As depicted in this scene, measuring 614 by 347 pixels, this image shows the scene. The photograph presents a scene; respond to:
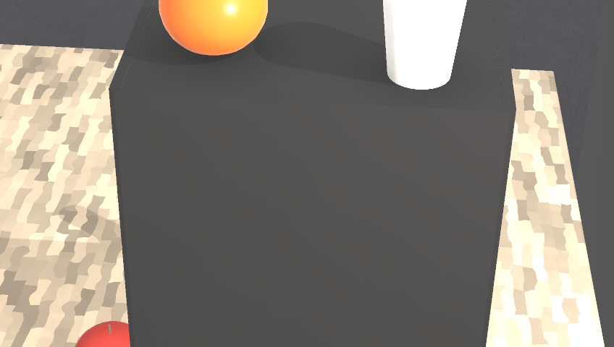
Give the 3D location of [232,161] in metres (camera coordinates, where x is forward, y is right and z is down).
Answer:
(0.906, -0.054, -0.009)

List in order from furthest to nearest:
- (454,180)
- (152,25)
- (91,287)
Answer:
(91,287), (152,25), (454,180)

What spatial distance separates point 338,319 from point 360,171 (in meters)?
0.14

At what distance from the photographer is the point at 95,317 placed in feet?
4.61

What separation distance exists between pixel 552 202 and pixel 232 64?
787mm

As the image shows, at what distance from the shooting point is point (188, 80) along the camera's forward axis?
89.6 centimetres

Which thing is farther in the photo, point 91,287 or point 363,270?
point 91,287

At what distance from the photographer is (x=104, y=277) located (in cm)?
146.3

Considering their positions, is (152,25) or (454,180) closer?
(454,180)

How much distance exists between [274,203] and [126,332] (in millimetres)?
409

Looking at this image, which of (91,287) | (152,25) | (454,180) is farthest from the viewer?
(91,287)

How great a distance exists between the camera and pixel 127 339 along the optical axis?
126.7 cm

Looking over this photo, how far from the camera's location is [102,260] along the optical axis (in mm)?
1489

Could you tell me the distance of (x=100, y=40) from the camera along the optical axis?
3.90 metres

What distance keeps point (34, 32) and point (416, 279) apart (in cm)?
316.5

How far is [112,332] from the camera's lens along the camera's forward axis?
1.27m

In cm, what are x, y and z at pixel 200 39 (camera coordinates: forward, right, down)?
(89.2, -7.6, -9.5)

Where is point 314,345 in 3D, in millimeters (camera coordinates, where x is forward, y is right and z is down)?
(1000, 6, 137)

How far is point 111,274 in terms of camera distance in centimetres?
146.8

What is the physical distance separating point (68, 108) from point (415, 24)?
1006 mm

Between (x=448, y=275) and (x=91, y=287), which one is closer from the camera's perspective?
(x=448, y=275)

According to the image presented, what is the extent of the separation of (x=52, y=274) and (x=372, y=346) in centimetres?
58.6

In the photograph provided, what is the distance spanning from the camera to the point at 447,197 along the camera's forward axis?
911 mm
